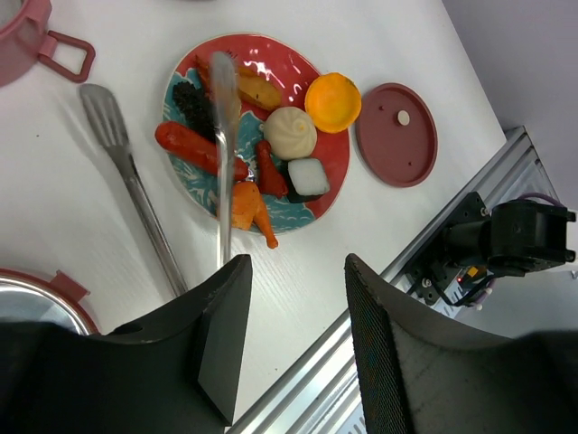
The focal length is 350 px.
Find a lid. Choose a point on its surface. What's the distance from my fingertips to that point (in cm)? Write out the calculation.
Where the fingertips would meet: at (295, 263), depth ≈ 14.9 cm
Lid: at (396, 133), depth ≈ 49.0 cm
Ahead = object depth − fingertip depth = 49.0 − 14.9 = 34.1 cm
Right of the fingertips ≈ 14.2 cm
Down from the fingertips ≈ -13.6 cm
Total distance = √(ahead² + right² + down²) = √(34.1² + 14.2² + (-13.6)²) = 39.4 cm
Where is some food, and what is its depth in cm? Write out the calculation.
Location: (290, 131)
Edges: (264, 133), (316, 133)
Apparent size = 316 − 264 = 52 px
True size ≈ 5.6 cm
Depth = focal length × true size / apparent size = 350 × 5.6 / 52 = 37.7 cm
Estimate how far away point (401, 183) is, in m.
0.480
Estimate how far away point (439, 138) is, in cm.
54.0
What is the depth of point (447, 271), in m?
0.497
